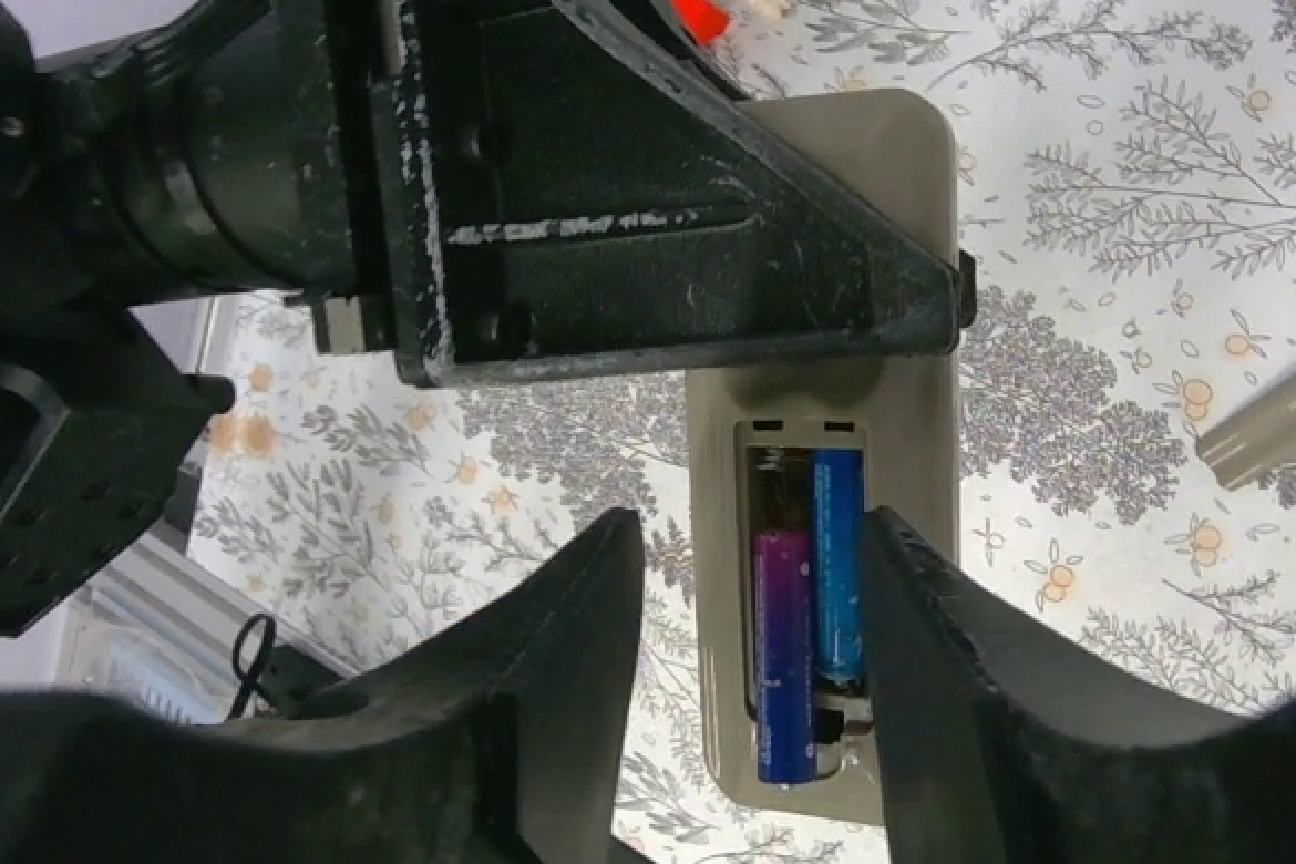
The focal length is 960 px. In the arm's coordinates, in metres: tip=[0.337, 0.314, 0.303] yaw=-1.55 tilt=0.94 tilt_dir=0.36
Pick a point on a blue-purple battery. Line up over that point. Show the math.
Blue-purple battery: pixel (780, 548)
Where the gripper would land: (804, 511)
Gap right in the picture ~ -0.002 m
Gap up in the picture ~ -0.007 m
Picture right, in the arm's axes = (cos(yaw), sin(yaw)) = (cos(-1.55), sin(-1.55)) = (0.021, -1.000)
Picture up, in the arm's axes = (-sin(yaw), cos(yaw)) = (1.000, 0.021)
Move = gap right * picture right + gap up * picture up = -0.002 * (0.021, -1.000) + (-0.007) * (1.000, 0.021) = (-0.007, 0.002) m
Goal = tip + move = (0.337, 0.314) + (-0.007, 0.002) = (0.330, 0.316) m
Distance to move = sqrt((-0.007)**2 + 0.002**2) = 0.007 m
Lined up to begin with (within 0.02 m)? 0.007 < 0.02, so yes
